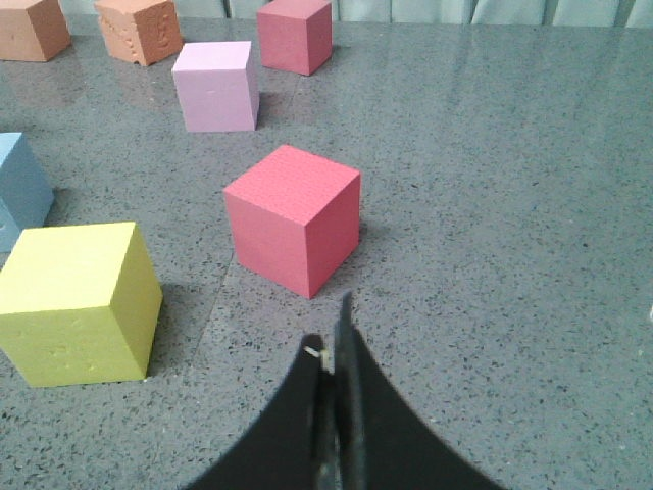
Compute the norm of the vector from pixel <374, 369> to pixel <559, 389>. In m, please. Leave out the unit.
0.211

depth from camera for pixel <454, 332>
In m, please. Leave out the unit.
0.291

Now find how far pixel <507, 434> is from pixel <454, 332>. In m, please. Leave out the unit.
0.062

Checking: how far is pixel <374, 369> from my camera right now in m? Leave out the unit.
0.094

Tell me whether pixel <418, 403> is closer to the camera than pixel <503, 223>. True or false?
True.

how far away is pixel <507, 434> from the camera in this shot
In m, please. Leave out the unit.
0.246

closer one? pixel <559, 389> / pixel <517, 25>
pixel <559, 389>

